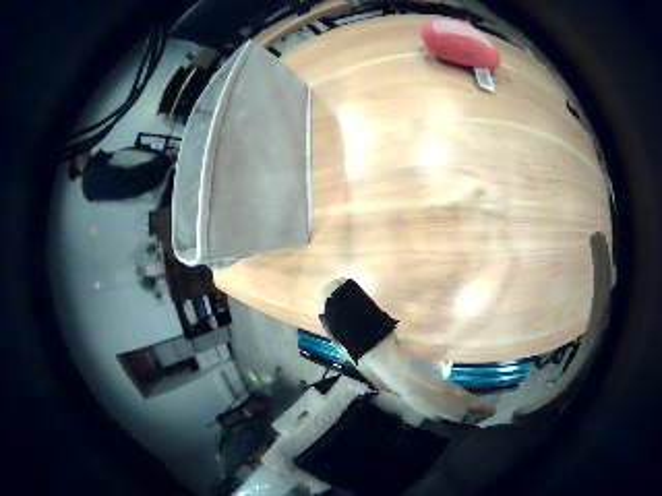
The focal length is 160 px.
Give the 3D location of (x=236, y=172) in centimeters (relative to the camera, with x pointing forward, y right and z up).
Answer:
(13.2, -9.1, 7.1)

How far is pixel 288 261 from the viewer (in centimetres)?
27.2

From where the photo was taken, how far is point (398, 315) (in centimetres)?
18.2

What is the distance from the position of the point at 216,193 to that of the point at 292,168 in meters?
0.113

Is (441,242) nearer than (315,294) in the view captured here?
Yes

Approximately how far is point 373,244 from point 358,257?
26 millimetres

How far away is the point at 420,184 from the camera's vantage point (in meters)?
0.159

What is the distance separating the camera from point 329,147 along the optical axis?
0.704ft

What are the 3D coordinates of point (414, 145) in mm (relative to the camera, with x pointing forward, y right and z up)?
(156, 105, 120)

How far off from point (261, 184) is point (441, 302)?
0.820 ft

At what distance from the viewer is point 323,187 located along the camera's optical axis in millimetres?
225

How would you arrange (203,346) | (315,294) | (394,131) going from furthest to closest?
(203,346) → (315,294) → (394,131)

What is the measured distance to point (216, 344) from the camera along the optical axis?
1.918 m

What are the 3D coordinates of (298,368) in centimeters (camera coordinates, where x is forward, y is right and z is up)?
(144.5, -33.6, -141.9)

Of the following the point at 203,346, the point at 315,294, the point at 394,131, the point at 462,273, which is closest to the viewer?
the point at 462,273

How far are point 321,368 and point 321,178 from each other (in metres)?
1.719

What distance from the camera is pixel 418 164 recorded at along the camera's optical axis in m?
0.157

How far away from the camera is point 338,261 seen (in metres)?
0.221

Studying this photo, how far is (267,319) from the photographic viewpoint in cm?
160.6

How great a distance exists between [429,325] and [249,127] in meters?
0.317

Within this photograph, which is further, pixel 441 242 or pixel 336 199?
pixel 336 199

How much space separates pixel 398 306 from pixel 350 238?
11.0 centimetres
